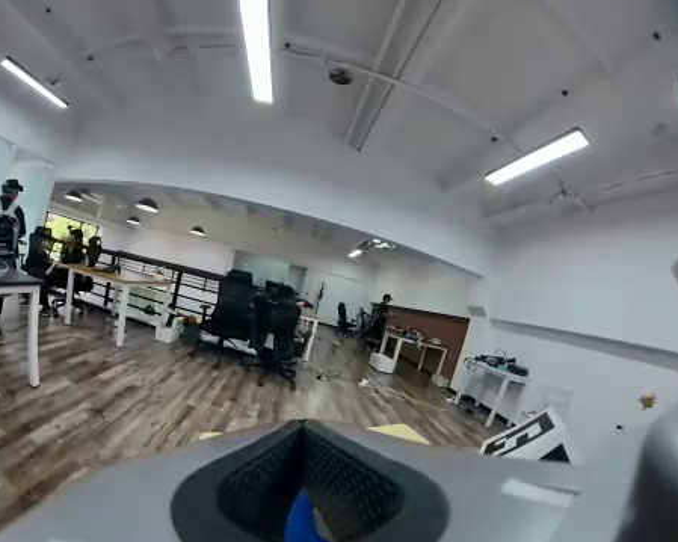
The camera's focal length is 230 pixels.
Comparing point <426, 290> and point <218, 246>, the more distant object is point <426, 290>.
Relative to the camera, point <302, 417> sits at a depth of 1.71 m.
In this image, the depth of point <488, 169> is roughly 3.12 m.
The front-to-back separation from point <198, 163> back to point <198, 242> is 1.75 m.
